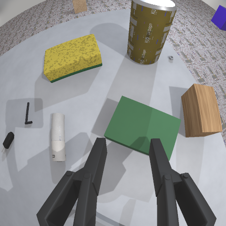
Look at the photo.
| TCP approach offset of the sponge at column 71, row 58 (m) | 0.09 |
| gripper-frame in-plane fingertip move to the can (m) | 0.03 to the right / 0.14 up |
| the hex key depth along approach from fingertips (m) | 0.05 |
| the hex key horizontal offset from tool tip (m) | 0.18 to the left |
